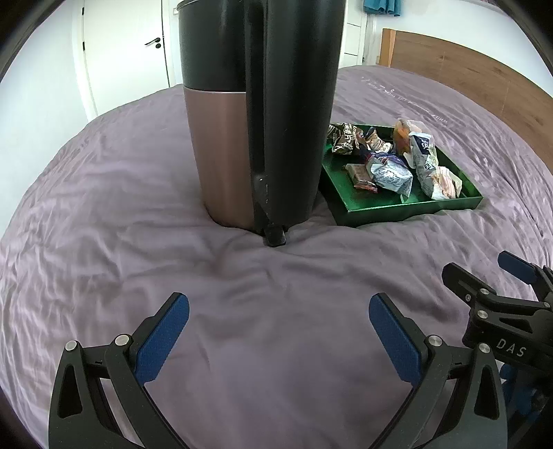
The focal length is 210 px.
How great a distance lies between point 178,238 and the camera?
0.619 ft

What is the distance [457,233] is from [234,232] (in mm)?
268

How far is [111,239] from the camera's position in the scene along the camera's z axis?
0.595 ft

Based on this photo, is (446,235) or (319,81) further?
(446,235)

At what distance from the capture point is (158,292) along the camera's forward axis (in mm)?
150

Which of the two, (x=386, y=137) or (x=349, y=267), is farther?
(x=386, y=137)

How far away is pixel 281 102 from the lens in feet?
0.238

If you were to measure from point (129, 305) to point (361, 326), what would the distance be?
0.185 m

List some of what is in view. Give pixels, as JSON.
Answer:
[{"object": "white door", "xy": [124, 55]}]

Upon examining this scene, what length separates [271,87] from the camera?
7.0 centimetres

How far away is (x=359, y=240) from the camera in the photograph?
0.187 meters

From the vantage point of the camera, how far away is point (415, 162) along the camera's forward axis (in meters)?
0.286

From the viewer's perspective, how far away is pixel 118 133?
39.7cm

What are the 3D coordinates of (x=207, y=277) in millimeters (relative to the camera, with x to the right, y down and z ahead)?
(-57, 36, 164)

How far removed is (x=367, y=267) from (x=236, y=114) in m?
0.155

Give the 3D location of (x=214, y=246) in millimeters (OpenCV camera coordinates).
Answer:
(-58, 12, 185)

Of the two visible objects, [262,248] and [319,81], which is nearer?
[319,81]

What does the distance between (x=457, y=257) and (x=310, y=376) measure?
0.201m
